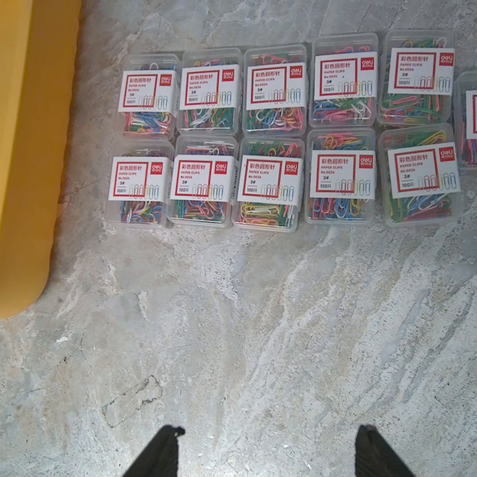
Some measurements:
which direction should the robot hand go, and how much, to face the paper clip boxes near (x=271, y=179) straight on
Right: 0.6 cm, up: 4.0 cm.
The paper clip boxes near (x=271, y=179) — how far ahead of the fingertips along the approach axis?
18.0 cm.
